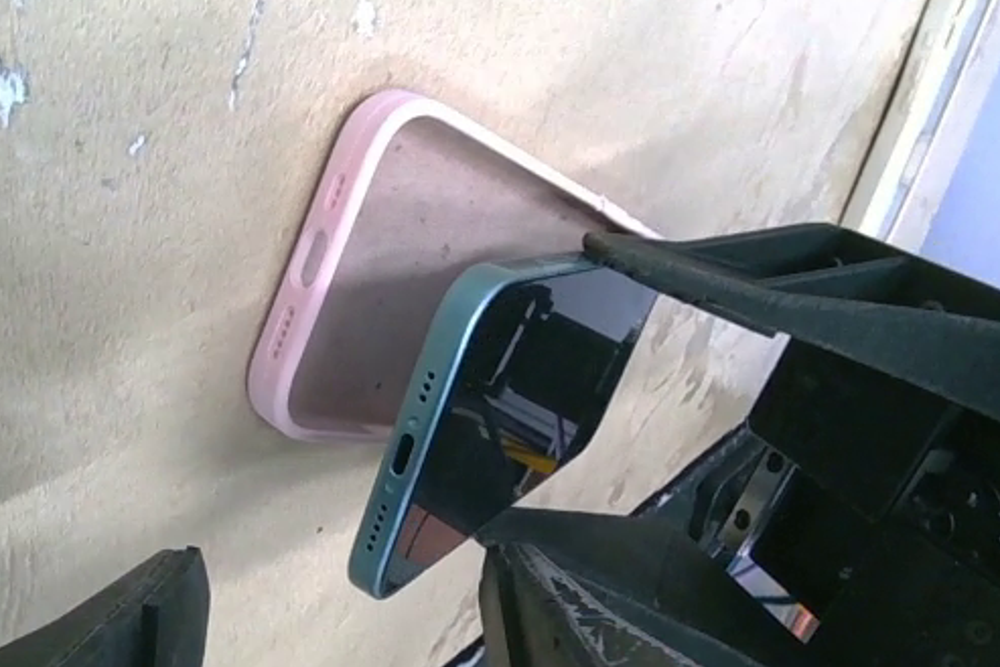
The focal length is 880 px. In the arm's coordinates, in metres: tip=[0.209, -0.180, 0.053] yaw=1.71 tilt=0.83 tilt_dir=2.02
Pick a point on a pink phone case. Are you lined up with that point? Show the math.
Pink phone case: at (376, 307)
Spot straight below the gripper: (178, 441)
Gap right in the picture: about 0.054 m
Gap up in the picture: about 0.012 m
Picture right, in the arm's axes = (cos(yaw), sin(yaw)) = (cos(1.71), sin(1.71)) = (-0.139, 0.990)
Picture up, in the arm's axes = (-sin(yaw), cos(yaw)) = (-0.990, -0.139)
Move = gap right * picture right + gap up * picture up = 0.054 * (-0.139, 0.990) + 0.012 * (-0.990, -0.139) = (-0.019, 0.052) m
New position = tip + move = (0.209, -0.180) + (-0.019, 0.052) = (0.190, -0.128) m
Length of the move = sqrt((-0.019)^2 + 0.052^2) = 0.055 m
Lined up (within 0.02 m)? 0.055 >= 0.02, so no
